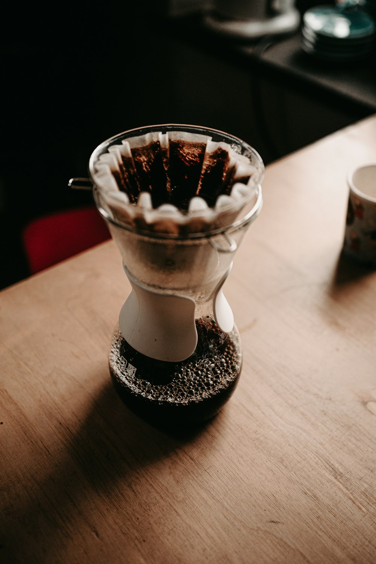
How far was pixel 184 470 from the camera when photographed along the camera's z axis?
1.55ft

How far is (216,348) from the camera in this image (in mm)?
481

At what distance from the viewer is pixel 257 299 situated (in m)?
0.66

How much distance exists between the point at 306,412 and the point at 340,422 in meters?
0.04

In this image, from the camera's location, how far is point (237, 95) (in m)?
2.06

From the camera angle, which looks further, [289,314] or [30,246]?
[30,246]

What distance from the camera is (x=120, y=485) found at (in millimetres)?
457

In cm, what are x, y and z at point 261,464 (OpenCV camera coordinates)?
(8, 20, 48)

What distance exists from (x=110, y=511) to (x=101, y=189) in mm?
316

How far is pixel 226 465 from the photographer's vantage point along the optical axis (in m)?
0.48

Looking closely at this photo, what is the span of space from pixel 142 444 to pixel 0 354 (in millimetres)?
235

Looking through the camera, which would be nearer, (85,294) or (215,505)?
(215,505)

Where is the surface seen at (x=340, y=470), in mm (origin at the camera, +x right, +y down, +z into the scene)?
(165, 205, 476)

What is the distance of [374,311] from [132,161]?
43 cm

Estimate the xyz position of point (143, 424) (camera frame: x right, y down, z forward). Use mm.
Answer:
(-51, 166, 508)

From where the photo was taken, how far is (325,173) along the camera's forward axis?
2.93 ft

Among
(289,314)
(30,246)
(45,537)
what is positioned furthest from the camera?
(30,246)

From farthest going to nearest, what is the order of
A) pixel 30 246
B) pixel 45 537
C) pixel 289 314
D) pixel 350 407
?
pixel 30 246 > pixel 289 314 > pixel 350 407 > pixel 45 537

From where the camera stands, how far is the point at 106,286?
0.67m

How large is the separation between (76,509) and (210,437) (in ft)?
0.52

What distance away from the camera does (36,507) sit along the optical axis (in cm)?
44

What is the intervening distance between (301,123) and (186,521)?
2049 mm

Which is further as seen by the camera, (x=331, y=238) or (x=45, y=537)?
(x=331, y=238)
